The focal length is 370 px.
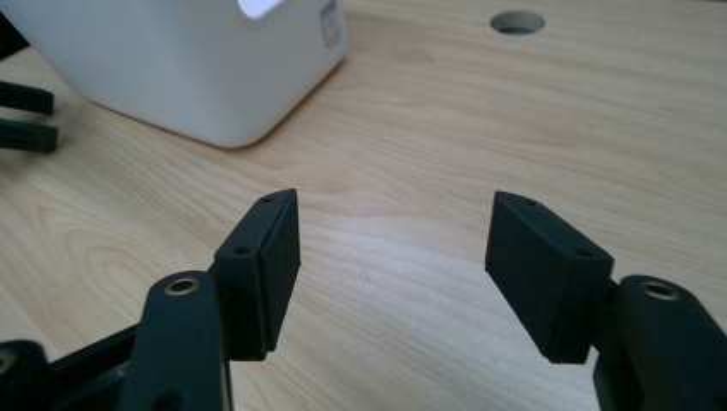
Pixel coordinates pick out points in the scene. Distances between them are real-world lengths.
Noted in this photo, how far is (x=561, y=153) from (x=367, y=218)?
134 mm

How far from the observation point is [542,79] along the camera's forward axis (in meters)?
0.295

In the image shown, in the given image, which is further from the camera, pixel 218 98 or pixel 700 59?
pixel 700 59

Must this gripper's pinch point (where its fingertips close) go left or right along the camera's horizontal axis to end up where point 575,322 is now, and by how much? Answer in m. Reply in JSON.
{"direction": "right", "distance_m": 0.033}

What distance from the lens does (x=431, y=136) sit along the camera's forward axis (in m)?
0.270

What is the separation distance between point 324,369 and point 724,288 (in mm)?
193

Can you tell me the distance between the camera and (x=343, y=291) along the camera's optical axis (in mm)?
202

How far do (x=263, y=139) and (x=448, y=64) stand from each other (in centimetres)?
17.3

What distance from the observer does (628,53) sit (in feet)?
0.991

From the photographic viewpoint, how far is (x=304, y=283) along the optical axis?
208 millimetres

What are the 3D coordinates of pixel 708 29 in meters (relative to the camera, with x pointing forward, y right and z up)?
(0.307, 0.285, 0.145)

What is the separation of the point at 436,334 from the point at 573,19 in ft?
1.085

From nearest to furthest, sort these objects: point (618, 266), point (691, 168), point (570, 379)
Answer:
point (570, 379) < point (618, 266) < point (691, 168)

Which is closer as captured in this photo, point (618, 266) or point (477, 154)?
point (618, 266)

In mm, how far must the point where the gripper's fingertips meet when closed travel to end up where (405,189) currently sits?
132

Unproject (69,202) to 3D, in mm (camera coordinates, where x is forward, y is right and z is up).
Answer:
(280, -222, 2)

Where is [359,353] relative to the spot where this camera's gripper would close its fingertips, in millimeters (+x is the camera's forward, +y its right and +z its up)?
(67, -11, -65)

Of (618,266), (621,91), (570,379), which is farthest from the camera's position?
(621,91)

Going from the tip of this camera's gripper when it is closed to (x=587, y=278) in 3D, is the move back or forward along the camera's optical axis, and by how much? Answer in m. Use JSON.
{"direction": "back", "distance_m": 0.043}

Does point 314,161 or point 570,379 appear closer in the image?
point 570,379

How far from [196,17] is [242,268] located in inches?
7.54

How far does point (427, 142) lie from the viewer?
0.266 m

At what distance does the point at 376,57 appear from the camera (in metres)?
0.349

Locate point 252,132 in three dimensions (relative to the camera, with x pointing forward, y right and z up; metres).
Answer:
(0.274, -0.081, 0.053)

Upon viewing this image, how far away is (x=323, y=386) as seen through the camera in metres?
0.173

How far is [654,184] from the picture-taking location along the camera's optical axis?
21.8 centimetres

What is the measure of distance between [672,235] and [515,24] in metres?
0.259
